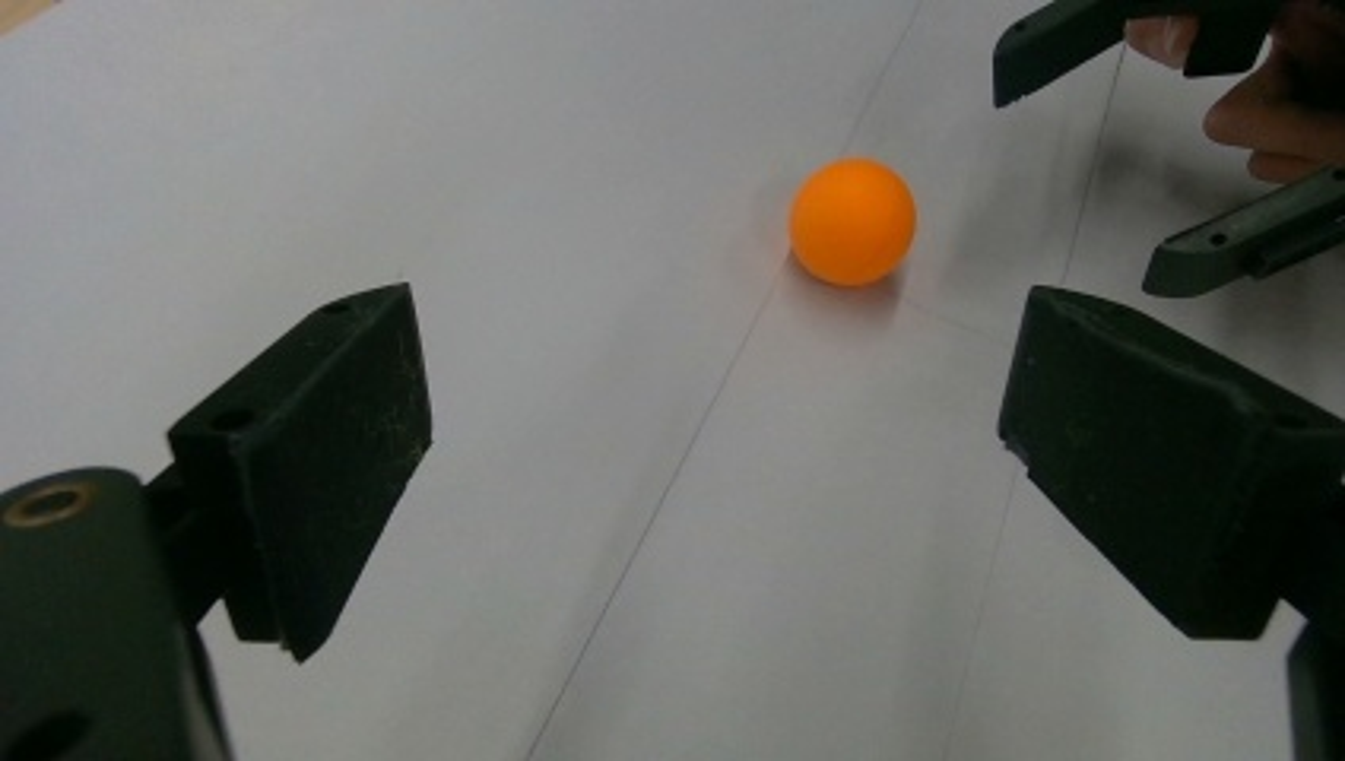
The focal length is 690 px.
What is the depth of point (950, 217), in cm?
26.2
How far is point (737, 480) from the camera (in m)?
0.201
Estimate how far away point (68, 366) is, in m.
0.195
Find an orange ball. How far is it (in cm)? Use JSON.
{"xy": [851, 217], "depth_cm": 20.9}
